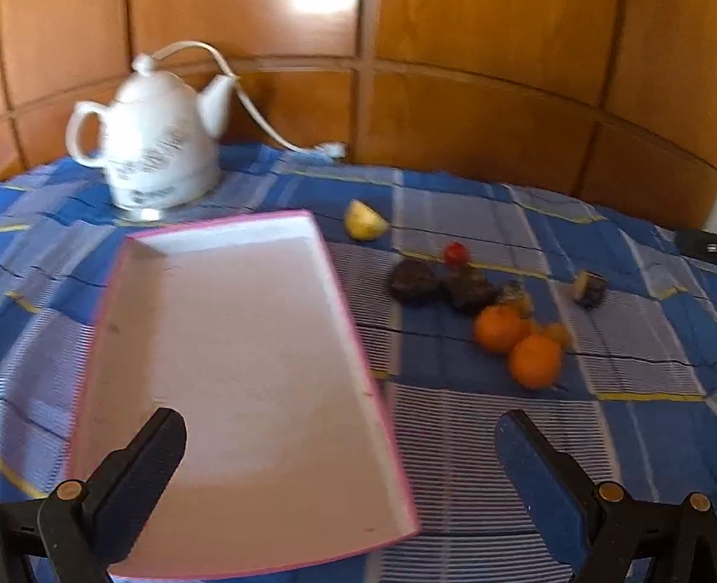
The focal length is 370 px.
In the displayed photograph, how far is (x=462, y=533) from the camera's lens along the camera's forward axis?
0.563 ft

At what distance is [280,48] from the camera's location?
44.4cm

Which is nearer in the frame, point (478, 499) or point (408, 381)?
point (478, 499)

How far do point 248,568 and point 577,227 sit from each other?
21.43 inches

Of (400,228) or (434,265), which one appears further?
(400,228)

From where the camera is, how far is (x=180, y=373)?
0.771 ft

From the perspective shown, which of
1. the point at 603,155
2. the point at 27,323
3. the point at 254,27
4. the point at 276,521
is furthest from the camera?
the point at 603,155

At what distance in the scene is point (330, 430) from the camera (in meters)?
0.216

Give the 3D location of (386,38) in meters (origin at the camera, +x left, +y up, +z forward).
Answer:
(-0.043, 0.352, 0.428)

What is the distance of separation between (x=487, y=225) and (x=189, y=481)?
1.345 feet

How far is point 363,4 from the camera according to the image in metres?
0.396

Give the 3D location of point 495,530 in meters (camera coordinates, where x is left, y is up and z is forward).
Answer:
(-0.082, -0.138, 0.172)

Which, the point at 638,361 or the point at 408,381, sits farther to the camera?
the point at 638,361

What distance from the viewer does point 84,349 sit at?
241 mm

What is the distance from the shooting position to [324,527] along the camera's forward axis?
0.558 ft

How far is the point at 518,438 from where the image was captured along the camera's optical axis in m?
0.090

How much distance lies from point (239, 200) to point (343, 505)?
36.5 cm

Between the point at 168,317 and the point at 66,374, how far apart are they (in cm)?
10.2

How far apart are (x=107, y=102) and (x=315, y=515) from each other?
2.305 feet

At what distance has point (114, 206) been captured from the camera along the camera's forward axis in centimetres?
41.4

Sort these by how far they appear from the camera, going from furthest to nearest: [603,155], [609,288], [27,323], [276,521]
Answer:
1. [603,155]
2. [609,288]
3. [27,323]
4. [276,521]

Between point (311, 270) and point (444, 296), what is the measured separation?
12.1 cm

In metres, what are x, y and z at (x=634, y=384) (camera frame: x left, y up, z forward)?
(-0.255, -0.082, 0.261)
